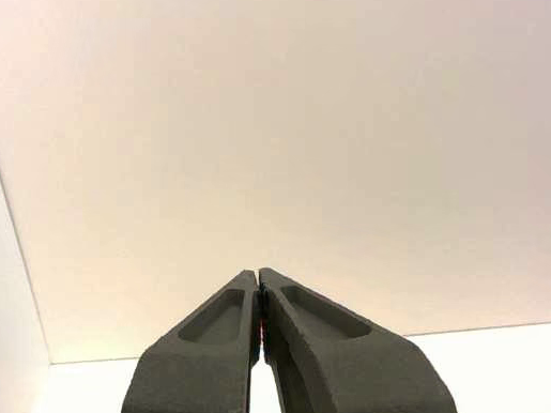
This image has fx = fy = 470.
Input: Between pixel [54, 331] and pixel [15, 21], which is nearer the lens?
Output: pixel [15, 21]
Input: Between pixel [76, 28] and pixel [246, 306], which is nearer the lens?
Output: pixel [246, 306]
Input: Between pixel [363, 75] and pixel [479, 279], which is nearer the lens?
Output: pixel [363, 75]
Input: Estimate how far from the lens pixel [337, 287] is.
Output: 64.8 centimeters
